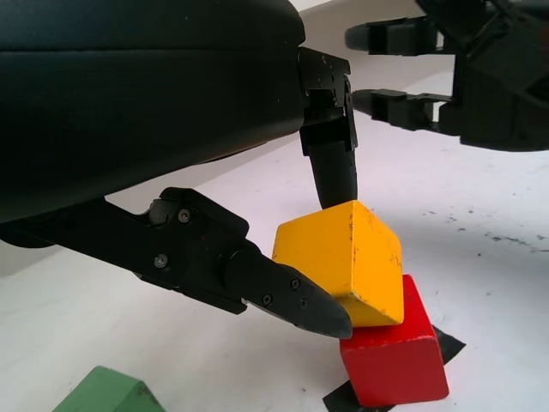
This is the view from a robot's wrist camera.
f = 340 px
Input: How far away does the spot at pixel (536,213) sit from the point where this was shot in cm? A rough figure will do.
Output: 26 centimeters.
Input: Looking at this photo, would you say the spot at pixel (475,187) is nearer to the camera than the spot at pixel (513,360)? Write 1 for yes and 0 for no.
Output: 0
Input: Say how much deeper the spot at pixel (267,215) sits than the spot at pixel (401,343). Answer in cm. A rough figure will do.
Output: 21 centimeters.
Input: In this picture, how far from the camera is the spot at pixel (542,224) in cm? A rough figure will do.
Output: 25 centimeters.
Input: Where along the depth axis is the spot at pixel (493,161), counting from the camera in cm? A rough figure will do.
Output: 33 centimeters.
